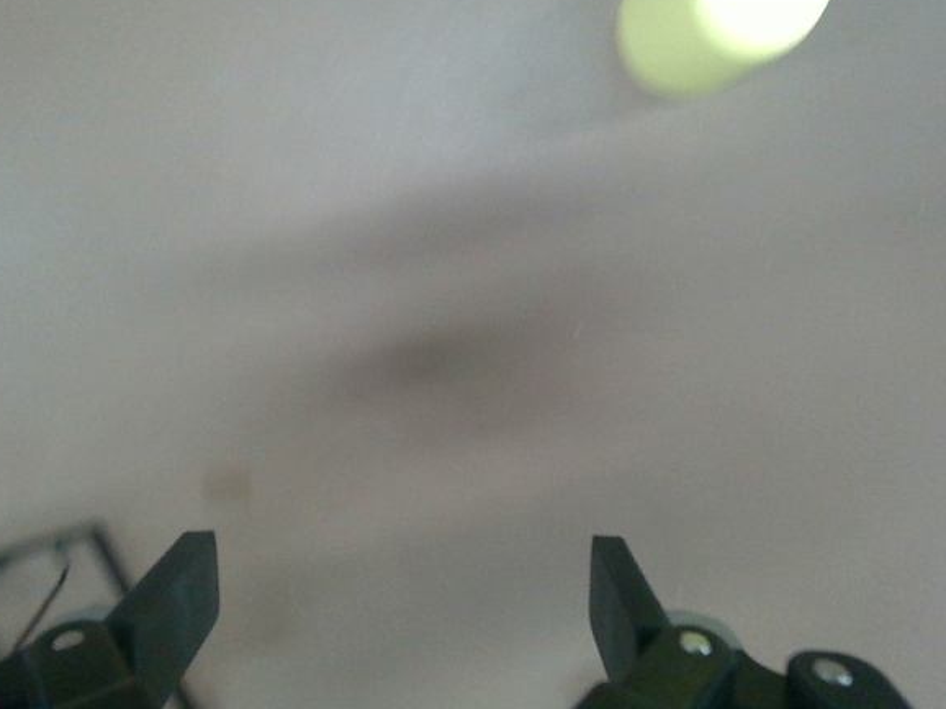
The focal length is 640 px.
<question>If a marble started at the yellow cup at [727, 7] and rolled straight toward the right edge of the photo, would it cross the photo's centre line?</question>
<answer>No</answer>
<question>A stop to keep the yellow cup at [727, 7] from being dragged toward the gripper should go on which side of the yellow cup at [727, 7], right or left, in the camera's view?</question>
<answer>Left</answer>
